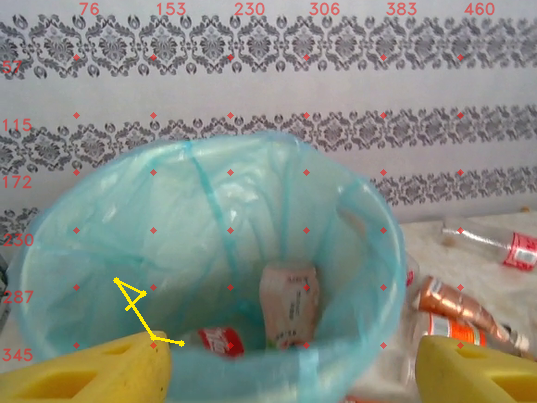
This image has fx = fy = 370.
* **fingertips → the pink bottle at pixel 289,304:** 29.7 centimeters
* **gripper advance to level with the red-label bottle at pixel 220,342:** 22.2 centimeters
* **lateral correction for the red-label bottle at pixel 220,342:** Left
